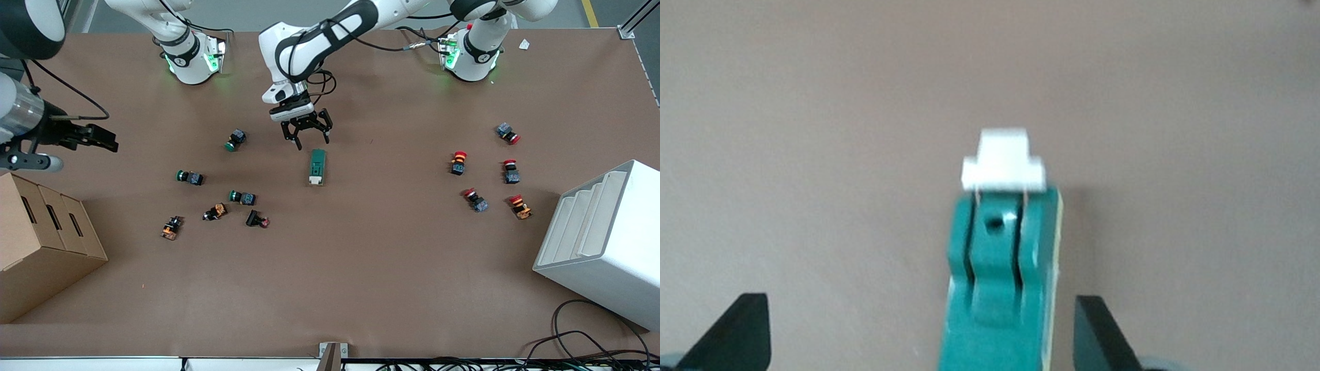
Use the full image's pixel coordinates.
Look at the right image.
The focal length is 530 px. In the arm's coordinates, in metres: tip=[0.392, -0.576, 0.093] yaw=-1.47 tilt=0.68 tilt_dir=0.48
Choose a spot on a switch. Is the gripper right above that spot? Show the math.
Switch: at (998, 319)
Spot straight below the gripper: (980, 355)
Error right in the picture: about 0.008 m
Error up in the picture: about 0.013 m
Picture right, in the arm's axes = (cos(yaw), sin(yaw)) = (cos(-1.47), sin(-1.47)) = (0.101, -0.995)
Picture up, in the arm's axes = (-sin(yaw), cos(yaw)) = (0.995, 0.101)
Move = error right * picture right + error up * picture up = 0.008 * (0.101, -0.995) + 0.013 * (0.995, 0.101) = (0.014, -0.007) m
Target = tip + move = (0.392, -0.576) + (0.014, -0.007) = (0.406, -0.583) m
Distance to move = sqrt(0.014^2 + (-0.007)^2) = 0.016 m
Lined up (within 0.02 m)? 0.016 < 0.02, so yes
